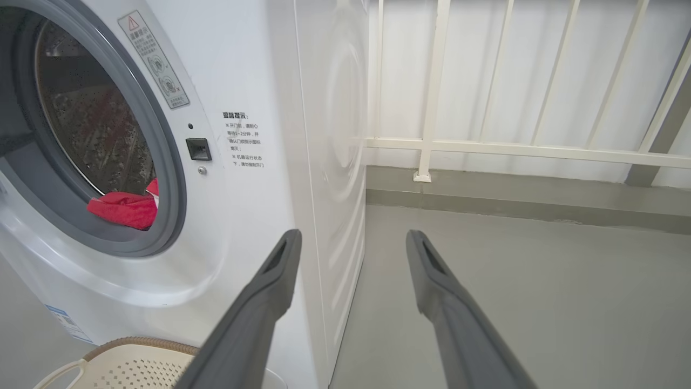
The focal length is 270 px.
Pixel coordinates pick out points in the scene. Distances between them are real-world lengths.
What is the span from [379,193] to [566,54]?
2.561ft

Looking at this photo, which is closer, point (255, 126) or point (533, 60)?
point (255, 126)

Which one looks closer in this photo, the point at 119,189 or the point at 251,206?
the point at 251,206

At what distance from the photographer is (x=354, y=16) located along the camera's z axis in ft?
1.249

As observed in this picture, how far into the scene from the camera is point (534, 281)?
65.1 centimetres

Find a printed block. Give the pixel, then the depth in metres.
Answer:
[243, 140], 0.214 metres

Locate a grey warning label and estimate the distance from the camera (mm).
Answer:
(153, 59), 219 mm

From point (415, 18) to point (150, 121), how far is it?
91.4 cm

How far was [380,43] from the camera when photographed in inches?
36.11

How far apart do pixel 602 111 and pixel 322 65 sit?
108.7cm

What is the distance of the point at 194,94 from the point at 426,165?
920 millimetres

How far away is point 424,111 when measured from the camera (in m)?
0.990

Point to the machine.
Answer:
[318, 162]

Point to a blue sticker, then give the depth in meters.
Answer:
(65, 322), 0.497 meters

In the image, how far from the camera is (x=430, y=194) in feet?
3.191

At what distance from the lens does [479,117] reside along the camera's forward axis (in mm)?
986

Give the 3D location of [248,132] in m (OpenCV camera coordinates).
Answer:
(-0.075, -0.047, 0.210)

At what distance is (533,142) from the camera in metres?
0.938

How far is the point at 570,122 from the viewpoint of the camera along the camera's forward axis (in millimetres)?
922

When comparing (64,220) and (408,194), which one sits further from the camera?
(408,194)

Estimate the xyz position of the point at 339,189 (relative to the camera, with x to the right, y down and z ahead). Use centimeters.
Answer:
(-0.4, -0.3, 39.0)
